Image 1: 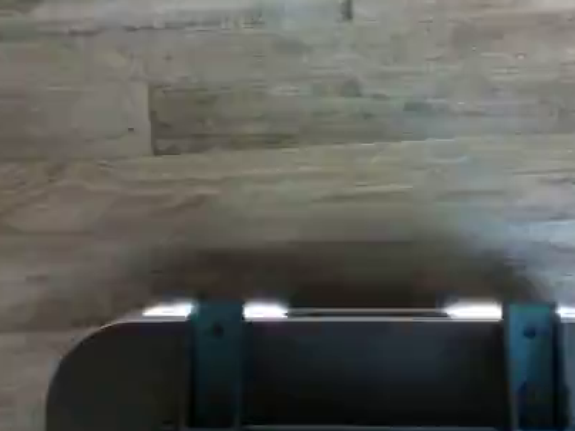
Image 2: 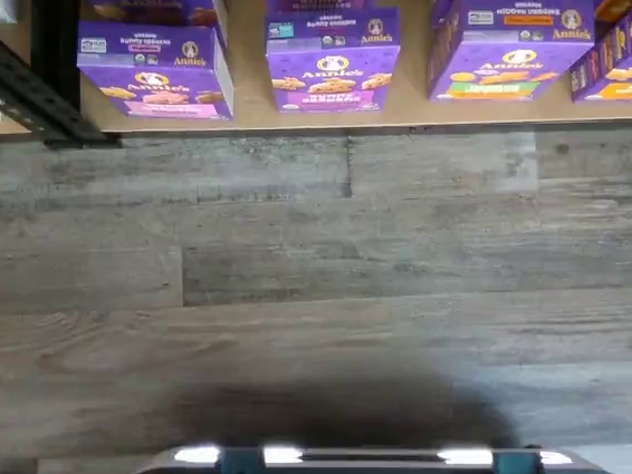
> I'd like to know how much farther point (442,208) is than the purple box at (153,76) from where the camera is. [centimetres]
23.1 cm
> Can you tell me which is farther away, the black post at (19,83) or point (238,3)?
Point (238,3)
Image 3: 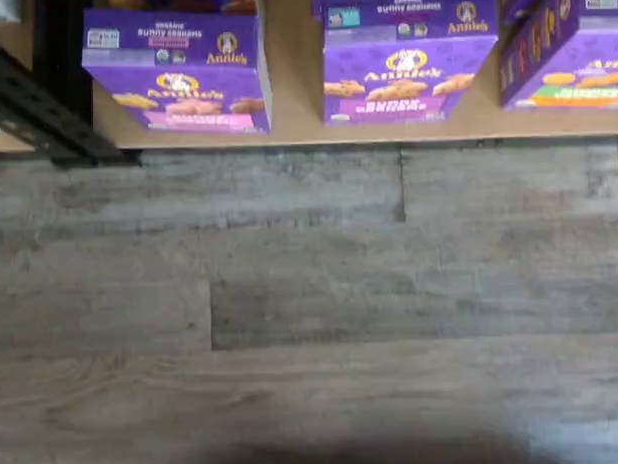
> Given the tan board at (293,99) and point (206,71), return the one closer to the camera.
Point (206,71)
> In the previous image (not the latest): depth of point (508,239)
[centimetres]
94.0 cm
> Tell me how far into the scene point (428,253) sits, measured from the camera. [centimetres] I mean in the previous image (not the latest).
93.7 cm
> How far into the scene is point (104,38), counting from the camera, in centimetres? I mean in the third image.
48.1 cm
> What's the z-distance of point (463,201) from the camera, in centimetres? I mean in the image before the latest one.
94.7 cm
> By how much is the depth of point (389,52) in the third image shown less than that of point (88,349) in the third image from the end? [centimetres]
18.0 cm
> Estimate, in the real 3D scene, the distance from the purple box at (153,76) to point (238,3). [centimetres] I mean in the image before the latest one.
24.9 cm
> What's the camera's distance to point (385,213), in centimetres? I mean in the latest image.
73.5 cm
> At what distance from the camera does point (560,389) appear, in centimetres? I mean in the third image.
70.2 cm
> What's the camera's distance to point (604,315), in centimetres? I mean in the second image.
92.7 cm
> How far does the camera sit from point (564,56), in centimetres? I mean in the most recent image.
52.8 cm
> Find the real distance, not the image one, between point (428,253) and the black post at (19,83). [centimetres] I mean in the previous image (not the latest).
54.8 cm
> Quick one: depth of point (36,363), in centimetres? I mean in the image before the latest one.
92.2 cm
